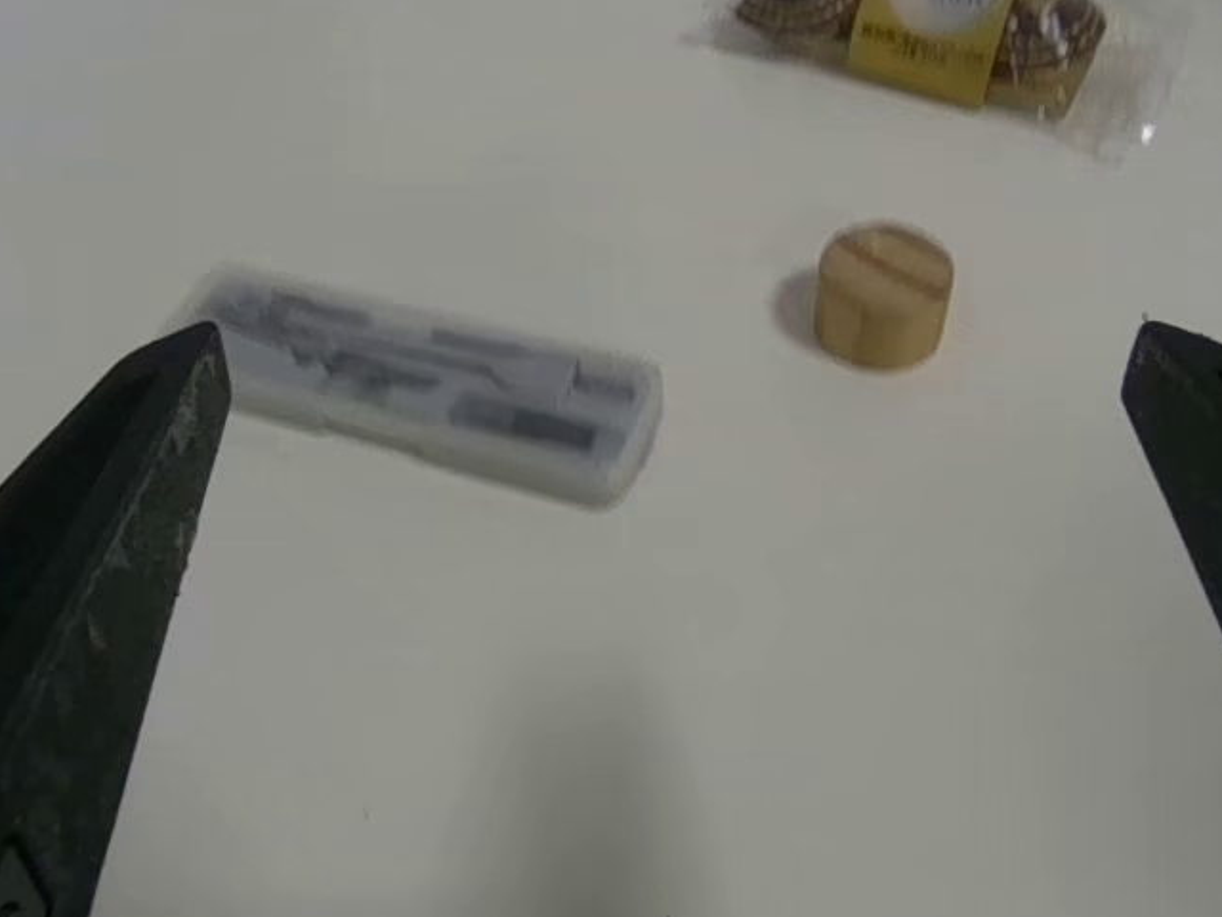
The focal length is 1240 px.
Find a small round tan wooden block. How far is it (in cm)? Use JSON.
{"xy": [886, 262], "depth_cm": 29.7}
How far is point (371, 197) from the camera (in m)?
0.362
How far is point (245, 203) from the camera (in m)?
0.366
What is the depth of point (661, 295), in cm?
32.7
